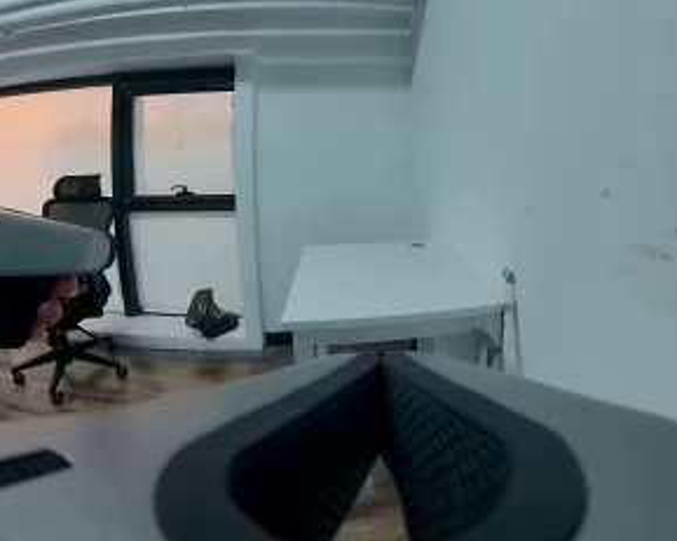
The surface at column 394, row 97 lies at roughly 1.89 meters from the camera.
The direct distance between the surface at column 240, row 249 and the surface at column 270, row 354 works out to 0.71 meters.
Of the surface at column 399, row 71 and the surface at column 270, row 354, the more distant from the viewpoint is the surface at column 270, row 354.
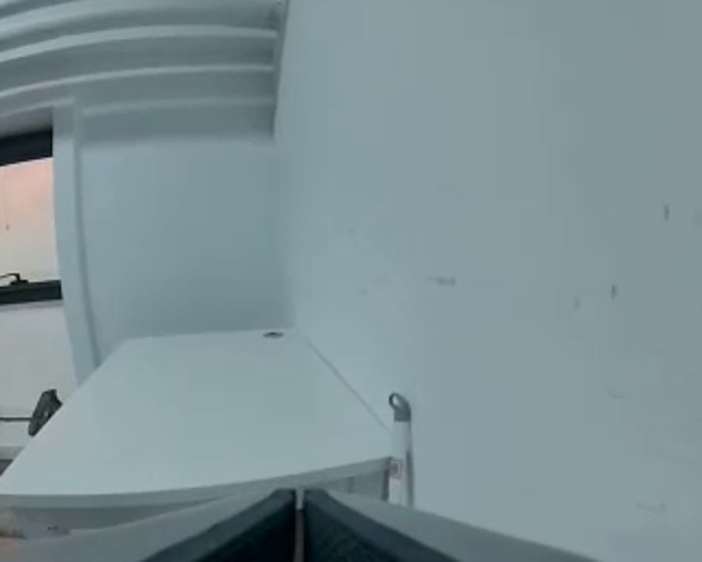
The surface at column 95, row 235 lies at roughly 1.30 meters from the camera.
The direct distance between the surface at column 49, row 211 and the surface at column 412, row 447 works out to 2.09 meters.
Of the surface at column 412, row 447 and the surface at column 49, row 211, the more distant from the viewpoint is the surface at column 49, row 211.
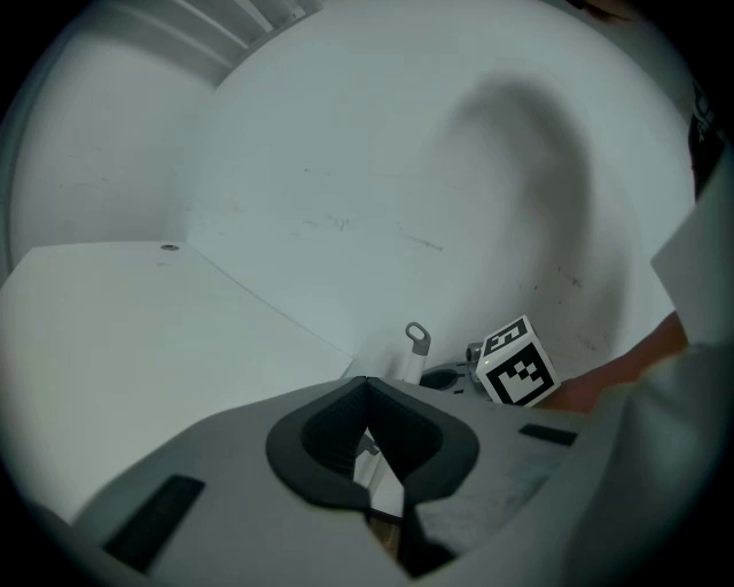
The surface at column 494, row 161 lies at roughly 0.21 meters from the camera.
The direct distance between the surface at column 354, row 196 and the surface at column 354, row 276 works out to 0.15 meters.
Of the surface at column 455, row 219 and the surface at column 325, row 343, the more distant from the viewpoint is the surface at column 325, row 343.
